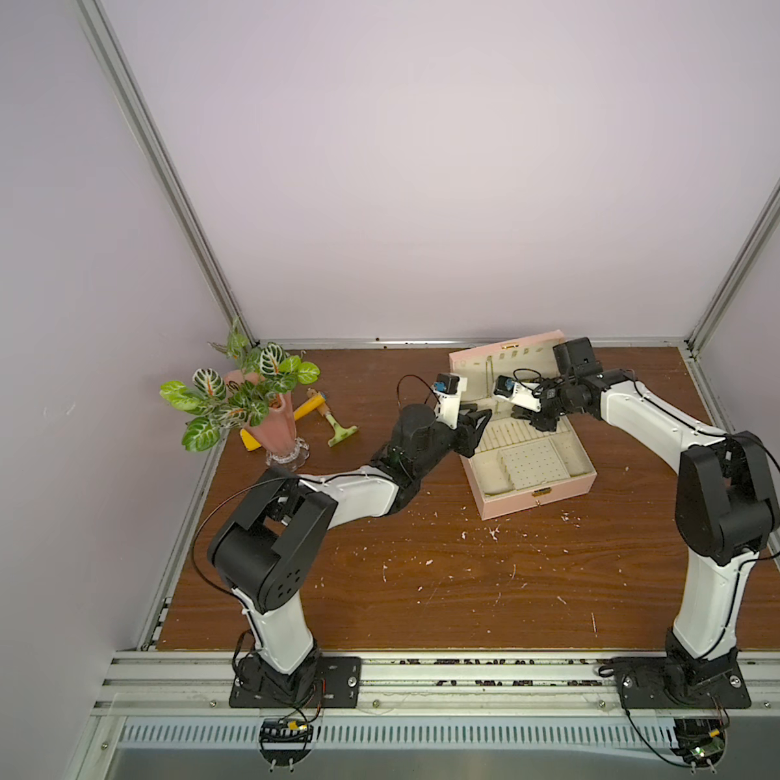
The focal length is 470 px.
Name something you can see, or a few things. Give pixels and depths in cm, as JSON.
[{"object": "aluminium mounting rail", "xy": [559, 689], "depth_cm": 75.4}, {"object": "yellow green toy rake", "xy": [340, 431], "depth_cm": 106.6}, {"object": "potted plant pink vase", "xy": [253, 392], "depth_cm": 87.1}]
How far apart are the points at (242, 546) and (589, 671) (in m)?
0.608
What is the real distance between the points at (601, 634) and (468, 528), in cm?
28.7
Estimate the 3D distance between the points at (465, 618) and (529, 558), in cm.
16.0
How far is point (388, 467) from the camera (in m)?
0.742
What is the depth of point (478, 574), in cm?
86.7
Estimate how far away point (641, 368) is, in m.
1.188
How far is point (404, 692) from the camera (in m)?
0.745
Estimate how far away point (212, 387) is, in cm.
80.0
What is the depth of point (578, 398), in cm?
73.6
